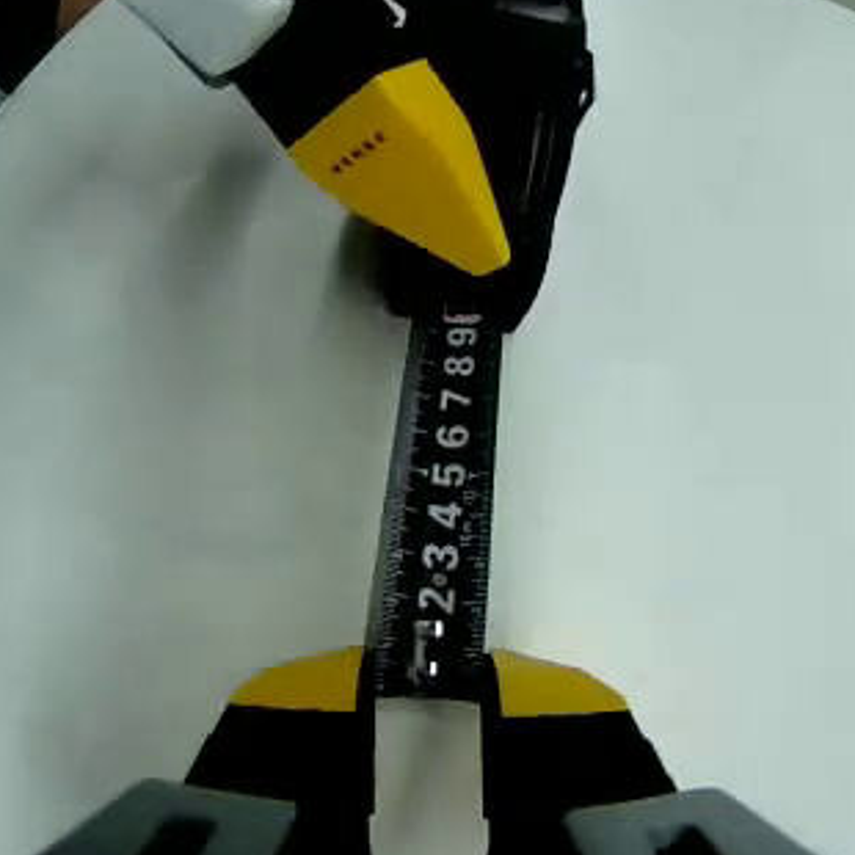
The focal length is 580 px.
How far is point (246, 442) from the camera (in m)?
0.151
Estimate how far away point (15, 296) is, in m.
0.173
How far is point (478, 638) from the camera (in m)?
0.115
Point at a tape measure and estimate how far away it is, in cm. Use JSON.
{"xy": [431, 586], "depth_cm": 12.0}
